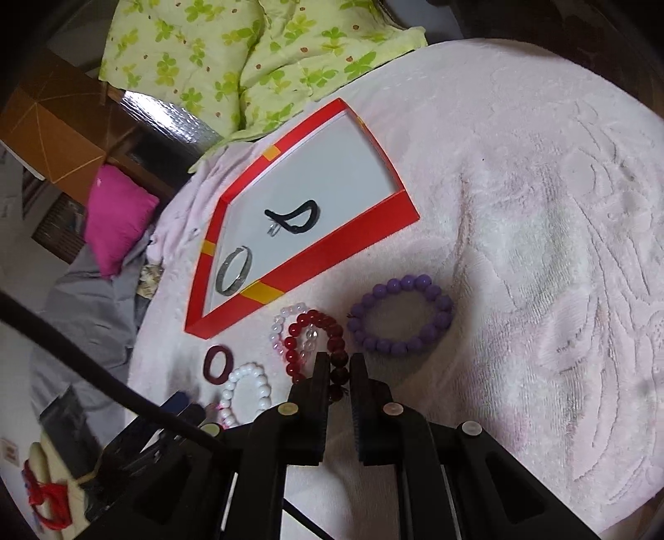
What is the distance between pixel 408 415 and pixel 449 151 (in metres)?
0.20

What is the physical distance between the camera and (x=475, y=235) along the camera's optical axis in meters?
0.13

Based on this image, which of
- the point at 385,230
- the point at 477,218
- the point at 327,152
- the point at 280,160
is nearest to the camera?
the point at 477,218

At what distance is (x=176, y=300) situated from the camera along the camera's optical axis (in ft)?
1.31

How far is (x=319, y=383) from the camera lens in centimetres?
9.3

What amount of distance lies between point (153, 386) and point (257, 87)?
861mm

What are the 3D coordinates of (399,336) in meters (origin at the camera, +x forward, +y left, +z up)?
(0.140, -0.035, -0.024)

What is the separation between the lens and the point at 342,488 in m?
0.12

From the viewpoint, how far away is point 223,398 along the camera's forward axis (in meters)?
0.21

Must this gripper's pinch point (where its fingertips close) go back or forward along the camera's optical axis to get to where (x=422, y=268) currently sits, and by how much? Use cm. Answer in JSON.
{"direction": "forward", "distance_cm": 2.0}

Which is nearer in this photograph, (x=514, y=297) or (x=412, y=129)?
(x=514, y=297)

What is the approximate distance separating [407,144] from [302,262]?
15.4 cm

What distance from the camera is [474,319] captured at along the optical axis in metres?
0.12

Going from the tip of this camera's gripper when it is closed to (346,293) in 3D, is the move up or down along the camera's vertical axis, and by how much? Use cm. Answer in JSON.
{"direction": "up", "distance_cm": 3.6}

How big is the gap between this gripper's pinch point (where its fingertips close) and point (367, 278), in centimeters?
6.5

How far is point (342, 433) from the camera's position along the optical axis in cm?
12.8

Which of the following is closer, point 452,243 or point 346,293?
point 452,243

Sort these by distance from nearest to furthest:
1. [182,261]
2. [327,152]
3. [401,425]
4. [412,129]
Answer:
1. [401,425]
2. [412,129]
3. [327,152]
4. [182,261]

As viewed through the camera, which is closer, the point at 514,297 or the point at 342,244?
the point at 514,297

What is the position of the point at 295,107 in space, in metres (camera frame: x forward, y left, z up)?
(0.507, 0.103, 0.461)

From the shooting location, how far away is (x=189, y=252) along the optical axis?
0.51 metres

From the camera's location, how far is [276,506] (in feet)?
0.13

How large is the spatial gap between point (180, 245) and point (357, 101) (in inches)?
22.92

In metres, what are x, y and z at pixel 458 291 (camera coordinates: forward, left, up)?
(0.128, -0.067, 0.001)

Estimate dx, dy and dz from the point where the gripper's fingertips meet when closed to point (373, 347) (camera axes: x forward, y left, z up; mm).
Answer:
(15, -20, 5)

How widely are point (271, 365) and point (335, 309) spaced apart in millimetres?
70

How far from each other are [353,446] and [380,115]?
1.119 feet
